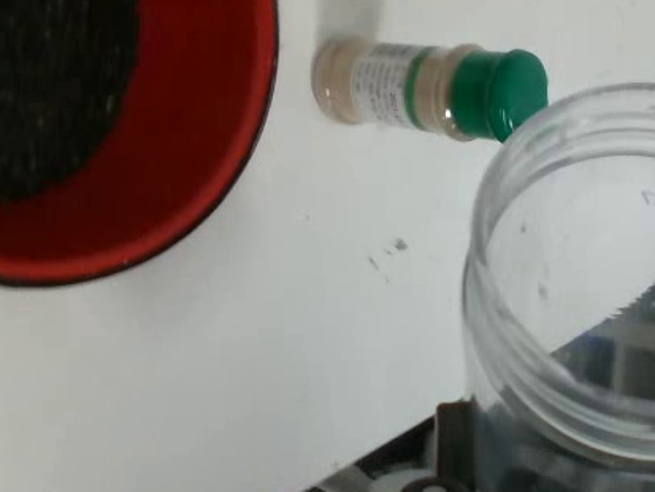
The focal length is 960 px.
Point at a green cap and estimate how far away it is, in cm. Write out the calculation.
Position in the image: (498, 89)
Endpoints: (451, 95), (546, 95)
Size in pixels = 546 - 451 = 95 px
Actual size: about 3.8 cm
Distance = focal length * actual size / size in pixels = 960 * 3.8 / 95 = 38.4 cm
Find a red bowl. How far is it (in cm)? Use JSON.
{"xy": [178, 146], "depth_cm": 32.9}
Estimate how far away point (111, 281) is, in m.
0.37
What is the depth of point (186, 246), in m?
0.39
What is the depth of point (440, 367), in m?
0.54
